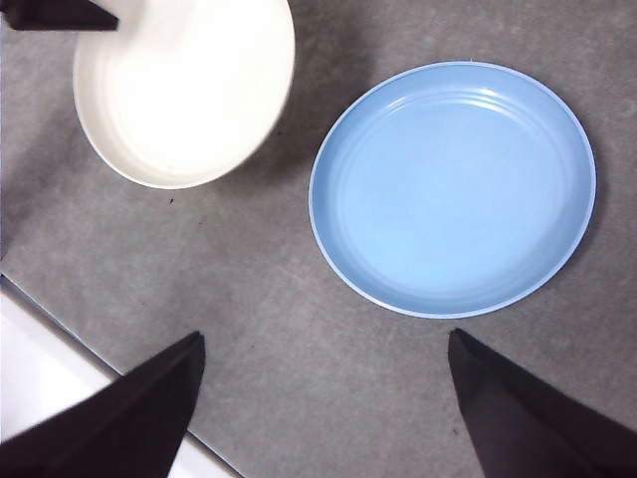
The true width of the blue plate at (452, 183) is 8 inches.
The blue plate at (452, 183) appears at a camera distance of 14 inches.
